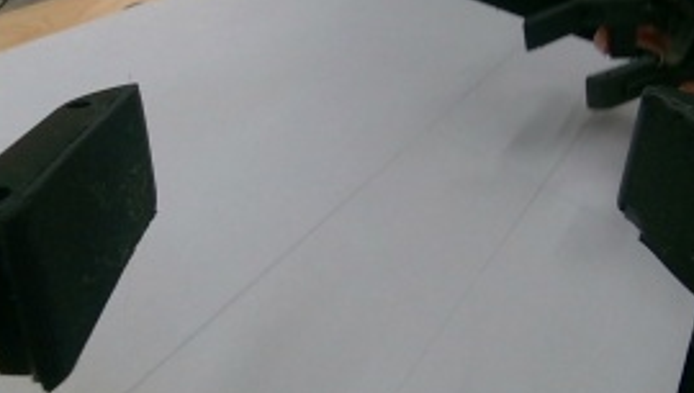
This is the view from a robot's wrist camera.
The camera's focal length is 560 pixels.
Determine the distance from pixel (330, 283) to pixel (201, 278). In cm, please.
approx 6.8 cm

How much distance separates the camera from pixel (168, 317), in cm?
27.7 cm.

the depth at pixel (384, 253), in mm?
The depth is 323 mm.

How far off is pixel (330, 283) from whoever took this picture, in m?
Close to 0.303 m.

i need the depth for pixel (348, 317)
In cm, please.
Depth: 28.9 cm.

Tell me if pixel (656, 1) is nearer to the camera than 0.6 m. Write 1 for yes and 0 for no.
1

